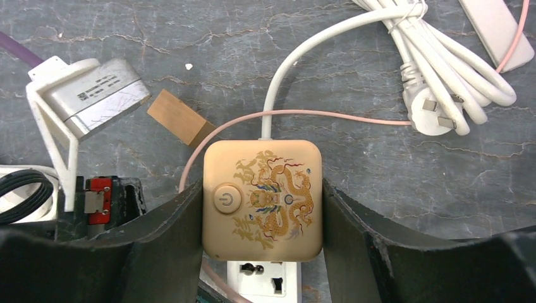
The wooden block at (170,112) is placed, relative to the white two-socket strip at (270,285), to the left in this shot.
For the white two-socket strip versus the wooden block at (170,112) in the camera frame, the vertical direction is down.
